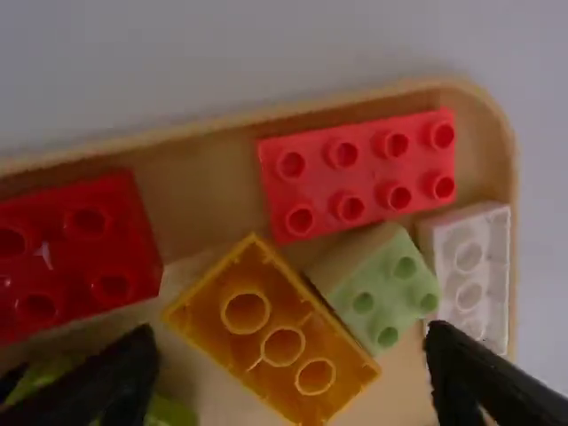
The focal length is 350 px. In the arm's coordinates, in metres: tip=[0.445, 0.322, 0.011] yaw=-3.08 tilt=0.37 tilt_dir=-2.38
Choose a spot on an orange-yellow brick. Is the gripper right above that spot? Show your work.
Orange-yellow brick: pixel (274, 334)
Going straight down, the gripper lands at: (288, 333)
Offset right in the picture ≈ -0.003 m
Offset up in the picture ≈ -0.001 m
Picture right, in the arm's axes = (cos(yaw), sin(yaw)) = (cos(-3.08), sin(-3.08)) = (-0.998, -0.062)
Picture up, in the arm's axes = (-sin(yaw), cos(yaw)) = (0.062, -0.998)
Move = offset right × picture right + offset up × picture up = -0.003 × (-0.998, -0.062) + (-0.001) × (0.062, -0.998) = (0.003, 0.001) m
New position = tip + move = (0.445, 0.322) + (0.003, 0.001) = (0.448, 0.323) m
Distance to move = √(0.003² + 0.001²) = 0.003 m
Lined up (within 0.02 m)? 0.003 < 0.02, so yes
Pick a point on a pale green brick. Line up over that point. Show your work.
Pale green brick: pixel (391, 288)
Going straight down, the gripper lands at: (288, 333)
Offset right in the picture ≈ 0.035 m
Offset up in the picture ≈ 0.008 m
Picture right, in the arm's axes = (cos(yaw), sin(yaw)) = (cos(-3.08), sin(-3.08)) = (-0.998, -0.062)
Picture up, in the arm's axes = (-sin(yaw), cos(yaw)) = (0.062, -0.998)
Move = offset right × picture right + offset up × picture up = 0.035 × (-0.998, -0.062) + 0.008 × (0.062, -0.998) = (-0.034, -0.010) m
New position = tip + move = (0.445, 0.322) + (-0.034, -0.010) = (0.411, 0.312) m
Distance to move = √((-0.034)² + (-0.010)²) = 0.035 m
Lined up before the move (within 0.02 m)? 0.035 ≥ 0.02, so no
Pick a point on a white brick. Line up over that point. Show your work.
White brick: pixel (468, 267)
Going straight down, the gripper lands at: (288, 333)
Offset right in the picture ≈ 0.070 m
Offset up in the picture ≈ 0.009 m
Picture right, in the arm's axes = (cos(yaw), sin(yaw)) = (cos(-3.08), sin(-3.08)) = (-0.998, -0.062)
Picture up, in the arm's axes = (-sin(yaw), cos(yaw)) = (0.062, -0.998)
Move = offset right × picture right + offset up × picture up = 0.070 × (-0.998, -0.062) + 0.009 × (0.062, -0.998) = (-0.069, -0.013) m
New position = tip + move = (0.445, 0.322) + (-0.069, -0.013) = (0.376, 0.309) m
Distance to move = √((-0.069)² + (-0.013)²) = 0.070 m
Lined up before the move (within 0.02 m)? 0.070 ≥ 0.02, so no
